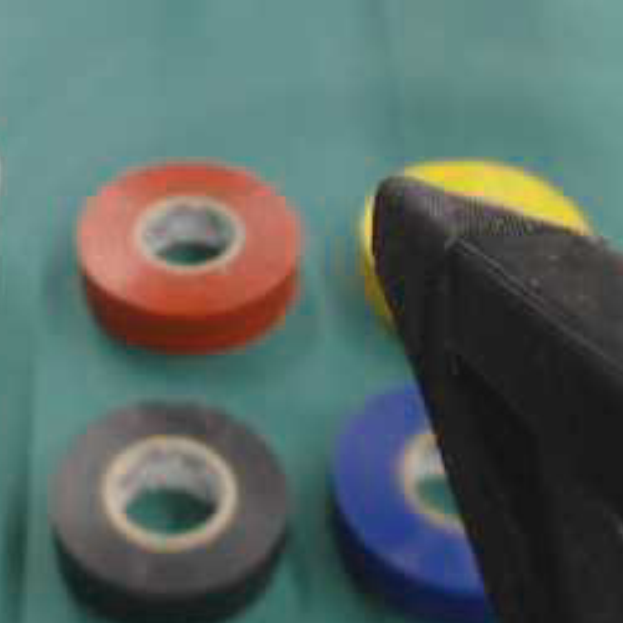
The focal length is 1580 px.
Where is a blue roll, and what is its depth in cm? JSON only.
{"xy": [400, 527], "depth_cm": 43.3}
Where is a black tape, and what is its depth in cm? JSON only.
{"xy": [152, 579], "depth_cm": 42.1}
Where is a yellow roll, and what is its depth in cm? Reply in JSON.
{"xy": [477, 174], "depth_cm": 54.6}
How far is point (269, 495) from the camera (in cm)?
44.1
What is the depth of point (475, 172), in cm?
54.7
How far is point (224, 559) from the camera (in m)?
0.425
